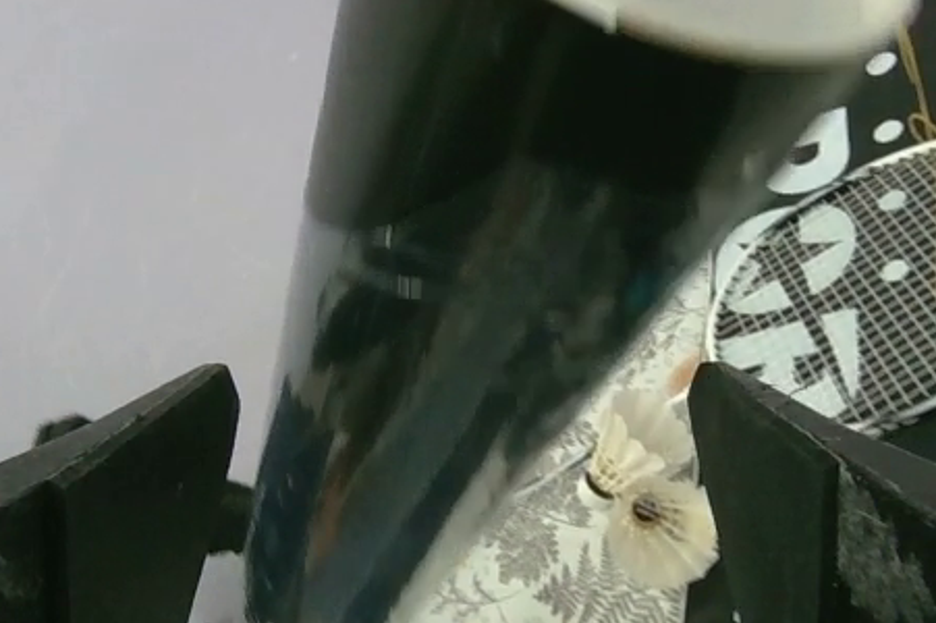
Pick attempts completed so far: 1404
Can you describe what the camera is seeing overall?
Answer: A large, shiny dark cylinder with a pale rim fills the middle of the view, between two black gripper fingers. To the right are a racket with a white frame and two pale shuttlecocks, near a leafy patterned surface and a black fabric with white designs. The left side is mostly a plain pale grey surface.
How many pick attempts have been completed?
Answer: 1404 pick attempts
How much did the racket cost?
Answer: I can't tell its price from a photo.
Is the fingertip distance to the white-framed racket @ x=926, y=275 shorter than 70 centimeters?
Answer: Yes
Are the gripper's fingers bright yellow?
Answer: No, they are black.
